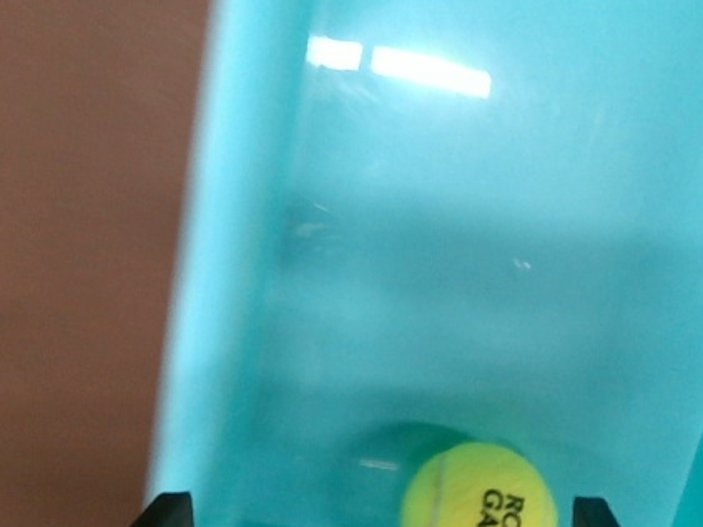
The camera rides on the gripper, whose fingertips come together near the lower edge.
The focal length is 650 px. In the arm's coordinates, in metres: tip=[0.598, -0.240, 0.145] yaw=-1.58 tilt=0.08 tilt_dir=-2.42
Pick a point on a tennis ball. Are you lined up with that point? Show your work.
Tennis ball: pixel (479, 521)
Going straight down, the gripper lands at: (388, 354)
Error right in the image ≈ 0.037 m
Error up in the image ≈ -0.062 m
Image right, in the arm's axes = (cos(yaw), sin(yaw)) = (cos(-1.58), sin(-1.58)) = (-0.009, -1.000)
Image up, in the arm's axes = (-sin(yaw), cos(yaw)) = (1.000, -0.009)
Move = error right × image right + error up × image up = 0.037 × (-0.009, -1.000) + (-0.062) × (1.000, -0.009) = (-0.062, -0.036) m
Goal = tip + move = (0.598, -0.240) + (-0.062, -0.036) = (0.536, -0.276) m
Length of the move = √((-0.062)² + (-0.036)²) = 0.072 m
Lined up (within 0.02 m)? 0.072 ≥ 0.02, so no
